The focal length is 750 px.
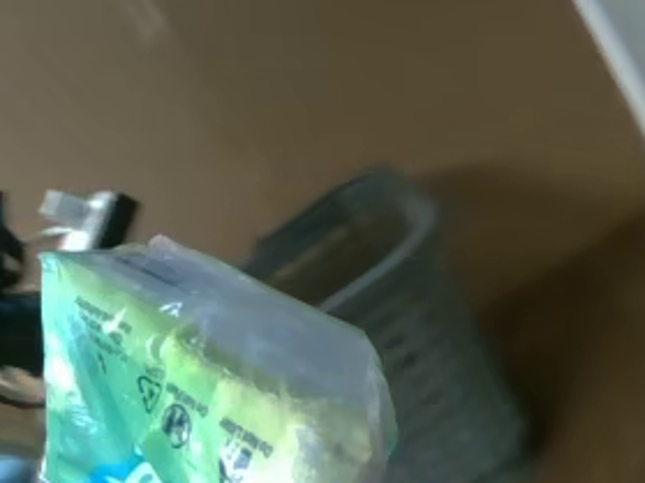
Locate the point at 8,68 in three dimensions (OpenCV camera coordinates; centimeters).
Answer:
(-35.2, -19.4, 82.3)

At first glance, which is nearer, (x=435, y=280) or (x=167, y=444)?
(x=167, y=444)

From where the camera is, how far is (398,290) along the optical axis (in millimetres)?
612

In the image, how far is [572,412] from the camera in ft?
2.459

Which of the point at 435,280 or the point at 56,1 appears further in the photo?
the point at 56,1

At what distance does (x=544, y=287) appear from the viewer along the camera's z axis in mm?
967

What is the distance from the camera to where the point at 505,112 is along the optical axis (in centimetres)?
92.4

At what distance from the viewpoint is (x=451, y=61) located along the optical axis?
0.897 metres

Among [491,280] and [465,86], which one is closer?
[465,86]

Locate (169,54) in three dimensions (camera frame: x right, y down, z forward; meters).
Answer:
(-0.173, -0.210, 0.848)

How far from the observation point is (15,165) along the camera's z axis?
0.853 metres

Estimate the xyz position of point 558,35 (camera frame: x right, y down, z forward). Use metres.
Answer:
(0.267, -0.234, 0.908)

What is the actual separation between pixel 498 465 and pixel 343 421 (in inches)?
26.19

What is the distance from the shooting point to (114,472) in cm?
10.2

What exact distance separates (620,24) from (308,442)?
2.903 feet

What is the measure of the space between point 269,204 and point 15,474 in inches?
44.90

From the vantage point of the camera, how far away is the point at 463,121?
92.1 cm

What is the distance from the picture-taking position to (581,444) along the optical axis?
708 mm

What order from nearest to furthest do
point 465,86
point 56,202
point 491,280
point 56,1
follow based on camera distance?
point 56,202, point 56,1, point 465,86, point 491,280

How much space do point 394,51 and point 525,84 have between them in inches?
6.41

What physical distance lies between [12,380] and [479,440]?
0.415 m

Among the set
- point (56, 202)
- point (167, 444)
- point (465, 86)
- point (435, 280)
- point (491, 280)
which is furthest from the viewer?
point (491, 280)

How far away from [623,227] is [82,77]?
0.682 meters
